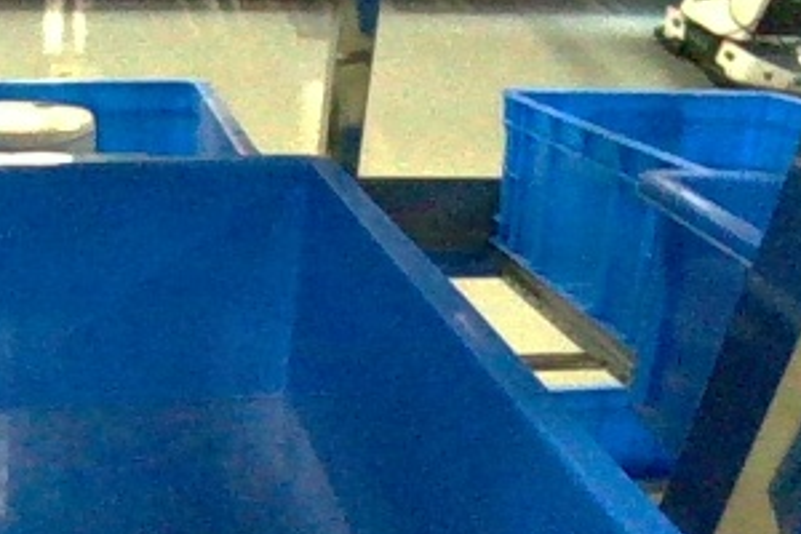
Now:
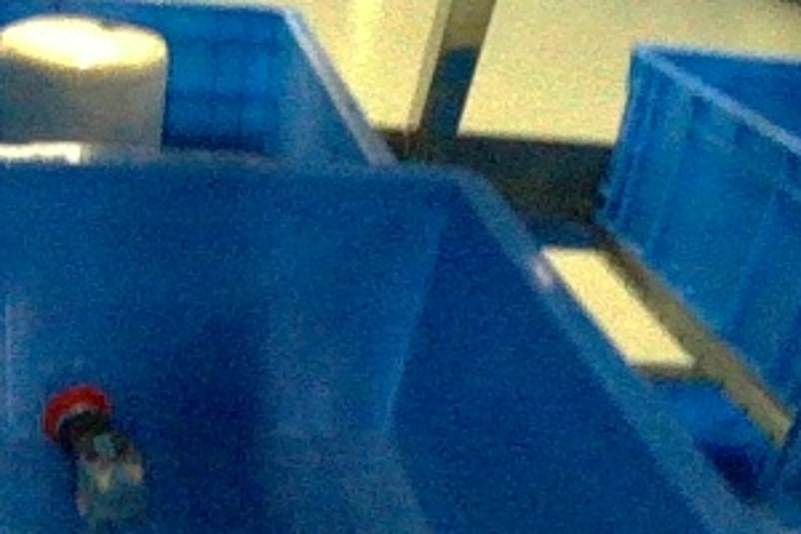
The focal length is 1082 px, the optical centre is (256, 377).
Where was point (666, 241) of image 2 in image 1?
[546, 249]
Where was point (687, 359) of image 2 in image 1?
[578, 348]
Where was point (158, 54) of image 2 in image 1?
[86, 122]
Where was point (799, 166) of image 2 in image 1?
[629, 156]
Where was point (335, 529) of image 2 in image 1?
[237, 460]
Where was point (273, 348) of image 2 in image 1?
[177, 319]
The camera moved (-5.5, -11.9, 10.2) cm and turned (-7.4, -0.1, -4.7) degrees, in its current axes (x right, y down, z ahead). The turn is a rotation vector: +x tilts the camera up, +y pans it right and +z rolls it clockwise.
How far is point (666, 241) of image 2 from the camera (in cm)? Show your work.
Same point in image 1: (546, 249)
Lens distortion: small
With the camera's turn undone = (546, 249) rotated by (7.4, 0.1, 4.7) degrees = (570, 130)
Parallax in y = 130 - 241 = -111 px
Pixels from centre = 130 - 377 = -247 px
Depth = (focal length · move down - pixels from centre · move ahead) / parallax = (1082 · (-11.9) - (-247) · 10.2) / (-111) = (-12875.8 - (-2519.4)) / (-111) = -10356.4 / (-111) = 93.3 cm
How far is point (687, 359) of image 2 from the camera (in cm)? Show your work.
Same point in image 1: (578, 348)
Lens distortion: small
With the camera's turn undone = (578, 348) rotated by (7.4, 0.1, 4.7) degrees = (590, 234)
Parallax in y = 234 - 359 = -125 px
Pixels from centre = 234 - 377 = -143 px
Depth = (focal length · move down - pixels from centre · move ahead) / parallax = (1082 · (-11.9) - (-143) · 10.2) / (-125) = (-12875.8 - (-1458.6)) / (-125) = -11417.2 / (-125) = 91.3 cm
